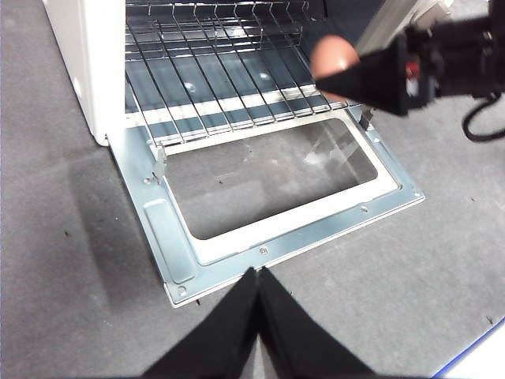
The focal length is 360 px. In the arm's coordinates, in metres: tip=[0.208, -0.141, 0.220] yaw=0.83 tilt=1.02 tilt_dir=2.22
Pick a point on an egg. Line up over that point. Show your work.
Egg: at (334, 56)
Where the gripper would land: (188, 375)
Gap right in the picture ≈ 0.086 m
Gap up in the picture ≈ 0.237 m
Picture right, in the arm's axes = (cos(yaw), sin(yaw)) = (cos(0.83), sin(0.83)) = (0.675, 0.738)
Picture up, in the arm's axes = (-sin(yaw), cos(yaw)) = (-0.738, 0.675)
Move = gap right · picture right + gap up · picture up = 0.086 · (0.675, 0.738) + 0.237 · (-0.738, 0.675) = (-0.117, 0.223) m
Target = tip + move = (0.208, -0.141) + (-0.117, 0.223) = (0.091, 0.082) m
Length of the move = √((-0.117)² + 0.223²) = 0.252 m
Already lined up (within 0.02 m)? 0.252 ≥ 0.02, so no
